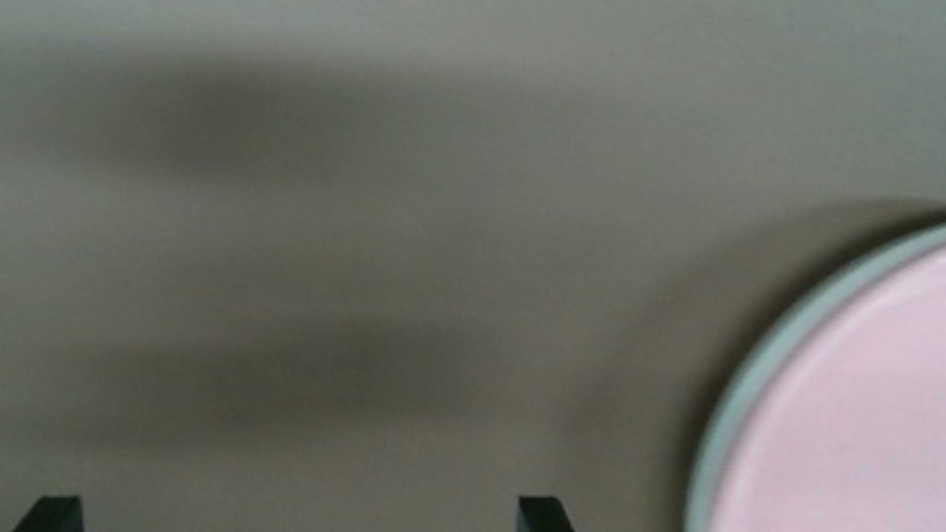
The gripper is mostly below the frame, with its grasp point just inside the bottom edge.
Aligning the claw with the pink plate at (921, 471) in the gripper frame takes 209 mm right and 48 mm down.
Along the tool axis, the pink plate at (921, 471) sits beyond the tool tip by 142 mm.
